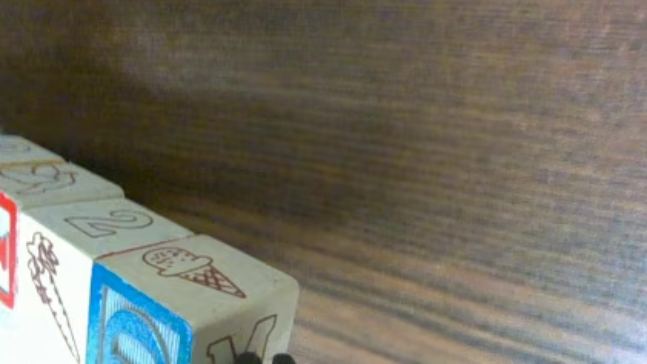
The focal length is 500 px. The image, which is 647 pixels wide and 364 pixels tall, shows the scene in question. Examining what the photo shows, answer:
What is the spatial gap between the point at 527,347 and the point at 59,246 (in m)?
0.106

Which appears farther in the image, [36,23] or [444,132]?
[36,23]

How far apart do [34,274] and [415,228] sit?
0.089 meters

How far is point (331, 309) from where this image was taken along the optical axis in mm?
131

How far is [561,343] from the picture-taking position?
115 millimetres

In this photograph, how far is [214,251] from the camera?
10.7 cm

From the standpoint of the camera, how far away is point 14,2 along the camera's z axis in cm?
15.2

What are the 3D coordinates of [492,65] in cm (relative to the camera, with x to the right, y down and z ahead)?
(3.5, -2.4, 11.0)

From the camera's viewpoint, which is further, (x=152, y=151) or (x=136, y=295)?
(x=152, y=151)

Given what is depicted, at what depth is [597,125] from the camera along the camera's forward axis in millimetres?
106

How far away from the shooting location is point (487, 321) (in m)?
0.119

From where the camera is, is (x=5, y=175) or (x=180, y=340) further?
(x=5, y=175)

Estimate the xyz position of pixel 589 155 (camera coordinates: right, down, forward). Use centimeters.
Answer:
(5.3, -0.5, 10.7)

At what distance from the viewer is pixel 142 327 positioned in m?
0.087

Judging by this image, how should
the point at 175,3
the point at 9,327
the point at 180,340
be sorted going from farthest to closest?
the point at 9,327, the point at 175,3, the point at 180,340

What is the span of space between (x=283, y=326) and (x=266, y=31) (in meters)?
0.072

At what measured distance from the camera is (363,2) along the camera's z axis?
4.59 inches

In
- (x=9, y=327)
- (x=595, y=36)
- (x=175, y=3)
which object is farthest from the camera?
(x=9, y=327)

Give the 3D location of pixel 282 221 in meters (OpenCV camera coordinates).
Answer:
(-0.011, 0.011, 0.132)

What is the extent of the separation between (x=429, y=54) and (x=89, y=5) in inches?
3.93

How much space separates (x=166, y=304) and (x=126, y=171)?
0.075m

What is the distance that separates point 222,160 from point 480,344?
79mm

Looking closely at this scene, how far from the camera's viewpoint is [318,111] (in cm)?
12.4
